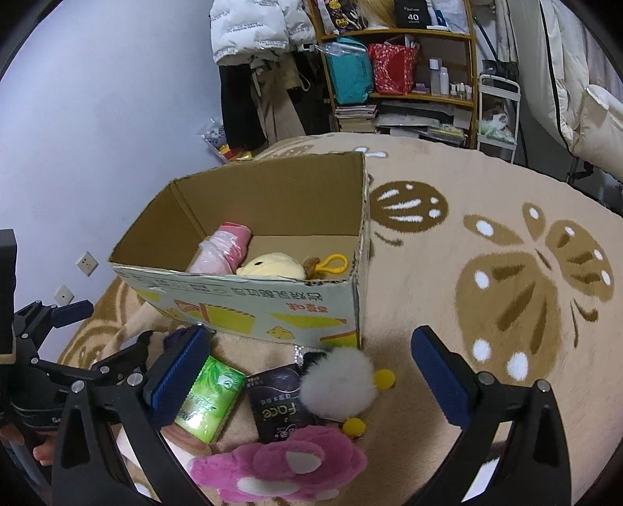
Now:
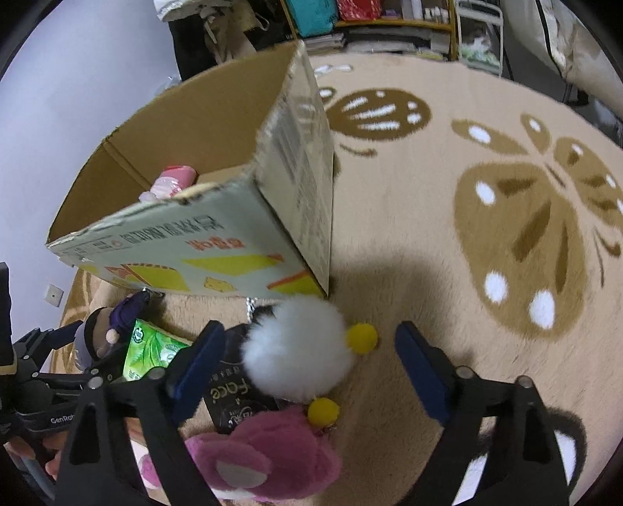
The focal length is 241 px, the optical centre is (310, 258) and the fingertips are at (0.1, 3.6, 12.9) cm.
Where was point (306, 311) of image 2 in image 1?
[350, 358]
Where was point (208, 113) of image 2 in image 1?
[276, 189]
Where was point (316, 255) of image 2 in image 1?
[361, 321]
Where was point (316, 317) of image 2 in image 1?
[356, 363]
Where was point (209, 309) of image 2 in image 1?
[259, 349]
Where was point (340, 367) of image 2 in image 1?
[368, 398]
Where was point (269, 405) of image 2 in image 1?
[311, 422]
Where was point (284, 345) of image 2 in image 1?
[334, 379]
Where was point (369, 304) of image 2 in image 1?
[389, 357]
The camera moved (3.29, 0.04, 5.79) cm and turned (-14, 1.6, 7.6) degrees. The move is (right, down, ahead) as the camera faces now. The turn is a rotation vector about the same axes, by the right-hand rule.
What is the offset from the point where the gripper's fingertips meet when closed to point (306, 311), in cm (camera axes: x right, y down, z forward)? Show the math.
In image 1: (350, 358)
Lens distortion: too large to triangulate
Estimated depth ≈ 11.6 cm
Right of the camera = (x - centre x) × depth / focal length = (306 - 310) × 11.6 / 241 = -0.2 cm
Down from the camera = (y - centre y) × depth / focal length = (311 - 258) × 11.6 / 241 = 2.6 cm
Offset = (right, down, depth) - fingertips = (-0.2, 2.6, 11.6) - (0.1, 3.6, 12.9) = (-0.3, -1.0, -1.3) cm
Would the fingertips close on that exact spot? maybe
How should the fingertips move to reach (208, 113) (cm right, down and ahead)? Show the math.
In image 1: (276, 189)
Lens distortion: too large to triangulate
Estimated depth ≈ 16.9 cm
Right of the camera ≈ -9.0 cm
Down from the camera ≈ -12.7 cm
Offset = (right, down, depth) - fingertips = (-9.0, -12.7, 16.9) - (0.1, 3.6, 12.9) = (-9.1, -16.3, 4.0) cm
Would the fingertips close on that exact spot? no
